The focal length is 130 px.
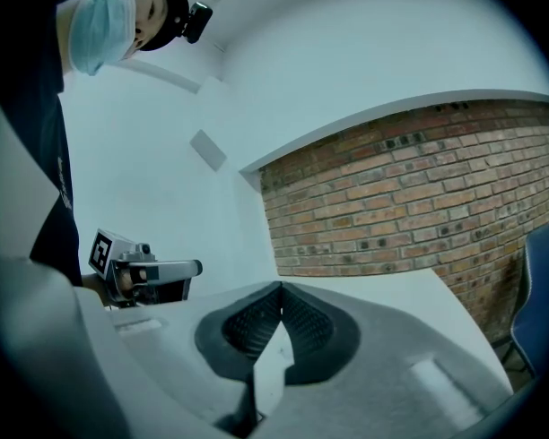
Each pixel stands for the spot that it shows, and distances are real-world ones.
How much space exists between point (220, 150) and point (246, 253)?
0.598 m

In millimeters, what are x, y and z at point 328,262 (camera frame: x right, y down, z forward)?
(276, 223, 647)

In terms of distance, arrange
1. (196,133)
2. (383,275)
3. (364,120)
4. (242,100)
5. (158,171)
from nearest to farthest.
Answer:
1. (364,120)
2. (383,275)
3. (158,171)
4. (196,133)
5. (242,100)

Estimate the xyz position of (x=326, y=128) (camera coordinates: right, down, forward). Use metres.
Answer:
(0.214, -0.384, 0.486)

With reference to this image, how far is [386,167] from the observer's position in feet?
1.529

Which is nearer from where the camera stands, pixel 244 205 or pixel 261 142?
pixel 261 142

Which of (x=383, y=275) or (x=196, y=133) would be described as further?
(x=196, y=133)

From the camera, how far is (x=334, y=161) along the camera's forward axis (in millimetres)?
597

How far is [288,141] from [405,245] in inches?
27.51

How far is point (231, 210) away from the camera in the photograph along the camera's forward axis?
28.77 inches

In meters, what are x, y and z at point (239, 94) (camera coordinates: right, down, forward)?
(-0.243, -0.852, 0.718)

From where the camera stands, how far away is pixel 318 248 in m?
0.678

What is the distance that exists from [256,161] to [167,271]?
66.4 centimetres

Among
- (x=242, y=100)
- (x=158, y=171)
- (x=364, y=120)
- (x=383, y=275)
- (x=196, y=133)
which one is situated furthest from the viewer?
(x=242, y=100)

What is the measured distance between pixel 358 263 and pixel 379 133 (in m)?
0.621

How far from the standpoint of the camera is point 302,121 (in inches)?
20.19

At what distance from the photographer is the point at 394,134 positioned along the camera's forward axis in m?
0.419

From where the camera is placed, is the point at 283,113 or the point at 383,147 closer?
the point at 383,147

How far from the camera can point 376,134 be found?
46.6cm

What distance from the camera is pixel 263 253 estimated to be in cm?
79.1

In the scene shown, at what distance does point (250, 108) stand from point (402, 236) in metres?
1.036

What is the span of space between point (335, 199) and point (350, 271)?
1.179 feet

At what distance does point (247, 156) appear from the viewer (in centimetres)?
70.5
